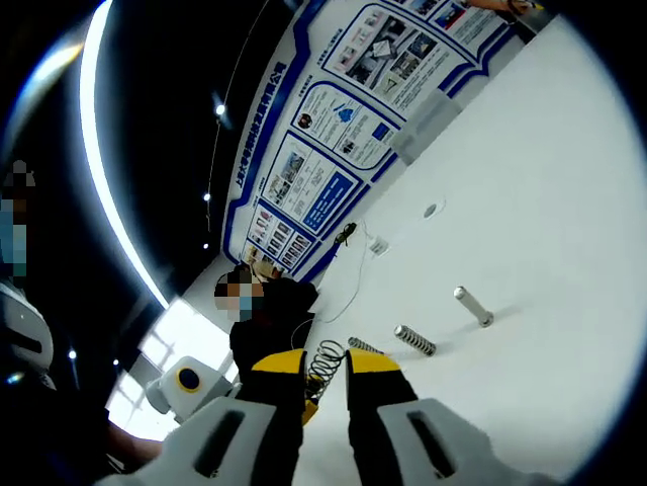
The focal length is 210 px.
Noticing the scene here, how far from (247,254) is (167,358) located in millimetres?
3010

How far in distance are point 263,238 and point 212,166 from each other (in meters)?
1.556

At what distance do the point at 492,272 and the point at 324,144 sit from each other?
230.9cm

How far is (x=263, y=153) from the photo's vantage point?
2.499m

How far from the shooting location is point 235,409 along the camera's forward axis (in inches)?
1.91

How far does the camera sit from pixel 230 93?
1.981 metres

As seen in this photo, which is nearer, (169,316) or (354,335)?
(354,335)

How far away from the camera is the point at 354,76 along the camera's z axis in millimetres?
1510

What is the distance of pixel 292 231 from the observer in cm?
328.8

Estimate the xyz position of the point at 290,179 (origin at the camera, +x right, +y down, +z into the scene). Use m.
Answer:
(-0.477, -0.921, 2.638)

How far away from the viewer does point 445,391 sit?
0.480 feet

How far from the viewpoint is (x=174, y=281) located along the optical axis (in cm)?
385.5

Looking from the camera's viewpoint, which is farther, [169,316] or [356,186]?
[169,316]

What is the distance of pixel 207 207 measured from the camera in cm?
355.4

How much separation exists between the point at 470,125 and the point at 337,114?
1732mm

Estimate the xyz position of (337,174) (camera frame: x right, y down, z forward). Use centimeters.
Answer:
(11.5, -88.1, 236.3)

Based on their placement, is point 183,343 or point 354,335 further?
point 183,343

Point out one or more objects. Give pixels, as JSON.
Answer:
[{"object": "spring", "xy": [326, 357]}]
